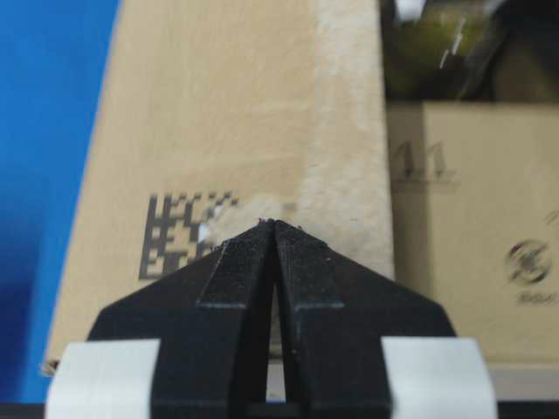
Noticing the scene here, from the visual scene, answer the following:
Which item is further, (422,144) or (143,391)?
(422,144)

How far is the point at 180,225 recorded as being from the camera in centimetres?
17.1

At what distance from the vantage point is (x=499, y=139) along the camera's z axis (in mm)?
189

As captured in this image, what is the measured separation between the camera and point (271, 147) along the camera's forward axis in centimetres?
18.4

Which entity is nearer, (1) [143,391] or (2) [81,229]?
(1) [143,391]

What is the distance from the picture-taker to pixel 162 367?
0.260 feet

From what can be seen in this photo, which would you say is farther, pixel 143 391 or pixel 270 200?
pixel 270 200

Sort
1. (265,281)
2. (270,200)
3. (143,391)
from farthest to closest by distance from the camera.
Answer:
(270,200)
(265,281)
(143,391)

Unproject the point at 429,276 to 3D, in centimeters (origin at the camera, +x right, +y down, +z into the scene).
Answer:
(4.6, 1.8, 17.1)

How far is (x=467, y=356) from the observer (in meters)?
0.080

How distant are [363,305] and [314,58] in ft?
0.408

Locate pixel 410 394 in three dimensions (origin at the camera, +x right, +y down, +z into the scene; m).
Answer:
(0.018, 0.024, 0.077)

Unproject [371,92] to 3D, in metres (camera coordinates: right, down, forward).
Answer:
(0.032, -0.042, 0.192)

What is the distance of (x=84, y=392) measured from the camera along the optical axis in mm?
78

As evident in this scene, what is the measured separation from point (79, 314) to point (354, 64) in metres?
0.122

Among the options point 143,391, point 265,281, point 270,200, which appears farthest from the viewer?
point 270,200

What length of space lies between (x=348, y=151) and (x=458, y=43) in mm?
95

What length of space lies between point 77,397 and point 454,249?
12.7 centimetres

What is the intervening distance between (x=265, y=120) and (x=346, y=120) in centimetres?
2.7

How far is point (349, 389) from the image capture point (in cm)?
7.8

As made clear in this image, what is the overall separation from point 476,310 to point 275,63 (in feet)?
0.347

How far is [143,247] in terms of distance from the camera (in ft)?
0.550

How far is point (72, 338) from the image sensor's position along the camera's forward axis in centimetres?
15.6
